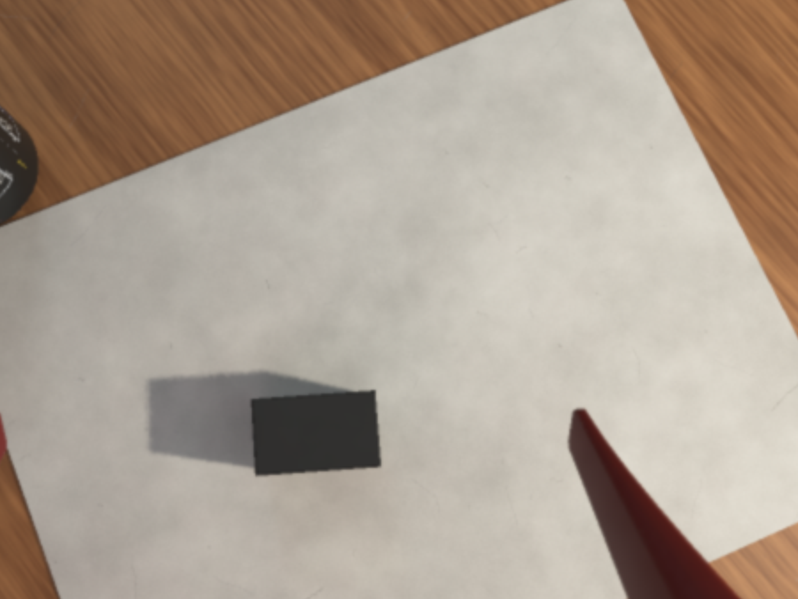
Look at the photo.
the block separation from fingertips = 8.3 inches.
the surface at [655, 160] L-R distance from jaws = 6.9 inches to the right.
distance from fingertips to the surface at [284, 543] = 10.6 inches.
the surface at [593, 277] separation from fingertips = 12.1 inches.
